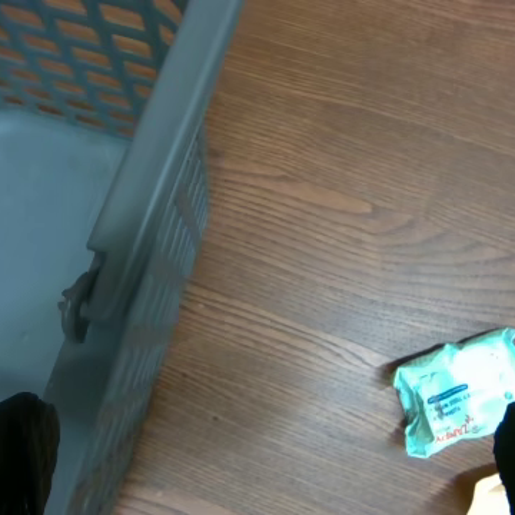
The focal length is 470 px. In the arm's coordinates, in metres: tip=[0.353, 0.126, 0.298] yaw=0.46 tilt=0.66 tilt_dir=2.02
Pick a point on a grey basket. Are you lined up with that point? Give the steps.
Grey basket: at (10, 173)
Where the gripper would land if lowered straight down: (266, 370)
Offset right in the image: about -0.222 m
Offset up in the image: about 0.164 m
Image right, in the arm's axes = (cos(yaw), sin(yaw)) = (cos(0.46), sin(0.46)) = (0.896, 0.444)
Image up, in the arm's axes = (-sin(yaw), cos(yaw)) = (-0.444, 0.896)
Move = offset right * image right + offset up * image up = -0.222 * (0.896, 0.444) + 0.164 * (-0.444, 0.896) = (-0.272, 0.048) m
Target = tip + move = (0.353, 0.126) + (-0.272, 0.048) = (0.081, 0.174) m
Distance to move = sqrt((-0.272)^2 + 0.048^2) = 0.276 m
Lined up (within 0.02 m)? 0.276 >= 0.02, so no
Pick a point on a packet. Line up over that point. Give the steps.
Packet: at (459, 385)
Where the gripper would land if lowered straight down: (266, 370)
Offset right in the image: about 0.153 m
Offset up in the image: about -0.010 m
Image right, in the arm's axes = (cos(yaw), sin(yaw)) = (cos(0.46), sin(0.46)) = (0.896, 0.444)
Image up, in the arm's axes = (-sin(yaw), cos(yaw)) = (-0.444, 0.896)
Move = offset right * image right + offset up * image up = 0.153 * (0.896, 0.444) + (-0.010) * (-0.444, 0.896) = (0.142, 0.059) m
Target = tip + move = (0.353, 0.126) + (0.142, 0.059) = (0.495, 0.185) m
Distance to move = sqrt(0.142^2 + 0.059^2) = 0.154 m
Lined up to begin with (within 0.02 m)? 0.154 >= 0.02, so no
